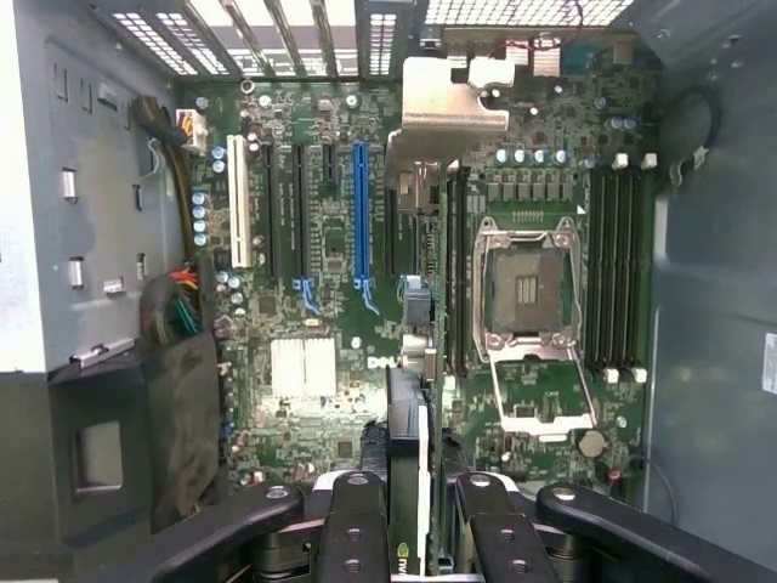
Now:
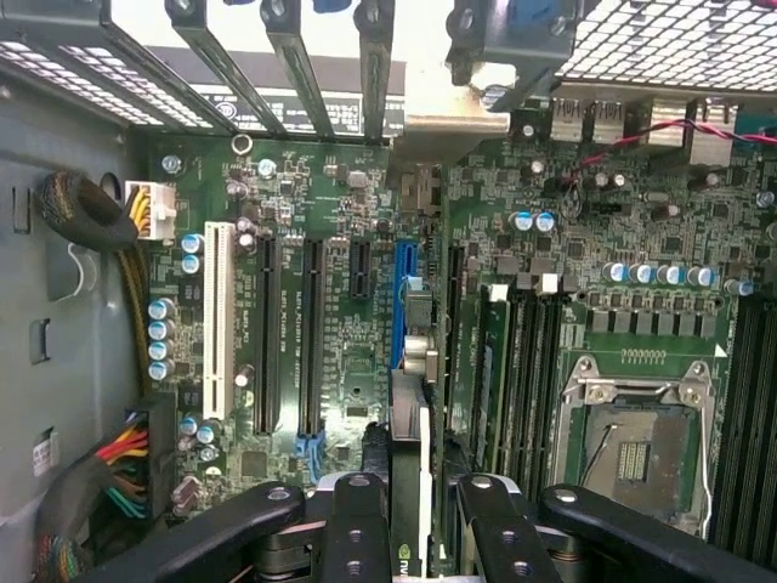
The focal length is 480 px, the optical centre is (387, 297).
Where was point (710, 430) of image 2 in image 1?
[579, 266]
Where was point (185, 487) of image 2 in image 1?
[221, 320]
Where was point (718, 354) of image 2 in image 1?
[579, 212]
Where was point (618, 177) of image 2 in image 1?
[495, 92]
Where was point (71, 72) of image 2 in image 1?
[154, 32]
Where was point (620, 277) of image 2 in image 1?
[504, 159]
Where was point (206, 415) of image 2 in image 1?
[234, 265]
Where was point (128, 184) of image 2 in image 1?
[177, 111]
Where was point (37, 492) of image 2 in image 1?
[139, 288]
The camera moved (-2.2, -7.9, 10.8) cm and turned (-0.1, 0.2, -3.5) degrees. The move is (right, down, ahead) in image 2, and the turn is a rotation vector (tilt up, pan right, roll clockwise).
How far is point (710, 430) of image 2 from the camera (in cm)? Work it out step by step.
Same point in image 1: (579, 266)
Lens distortion: small
Without the rotation = (579, 266) rotated by (0.1, -0.2, 3.5) degrees = (579, 277)
Disparity in y = 277 - 430 = -153 px
Pixels from centre = 277 - 297 = -20 px
Depth = (focal length * move down - pixels from centre * move ahead) / disparity = (480 * (-7.9) - (-20) * 10.8) / (-153) = (-3792 - (-216)) / (-153) = -3576 / (-153) = 23.4 cm
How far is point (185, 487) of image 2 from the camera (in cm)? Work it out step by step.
Same point in image 1: (221, 320)
Lens distortion: small
Without the rotation = (221, 320) rotated by (0.1, -0.2, 3.5) degrees = (218, 309)
Disparity in y = 309 - 487 = -178 px
Pixels from centre = 309 - 297 = 12 px
Depth = (focal length * move down - pixels from centre * move ahead) / disparity = (480 * (-7.9) - 12 * 10.8) / (-178) = (-3792 - 129.6) / (-178) = -3921.6 / (-178) = 22.0 cm
